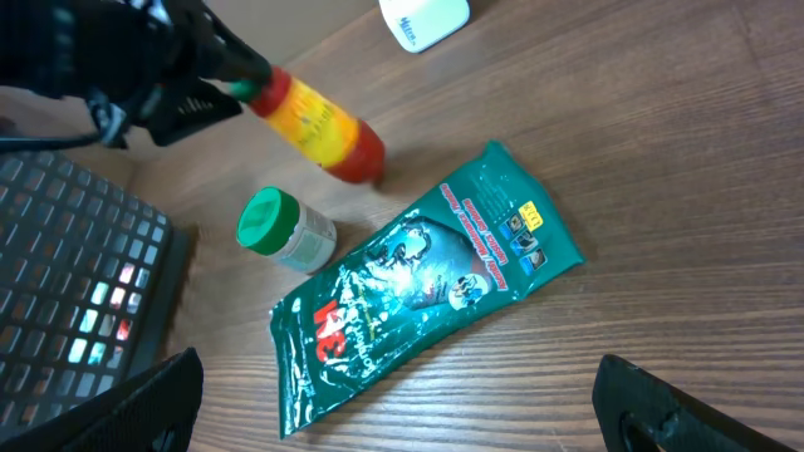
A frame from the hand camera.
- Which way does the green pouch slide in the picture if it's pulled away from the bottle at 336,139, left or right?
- Right.
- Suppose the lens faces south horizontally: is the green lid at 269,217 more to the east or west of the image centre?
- East.
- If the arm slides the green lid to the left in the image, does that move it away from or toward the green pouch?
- Away from.
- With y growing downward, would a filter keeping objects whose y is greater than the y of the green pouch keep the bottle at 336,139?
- No.
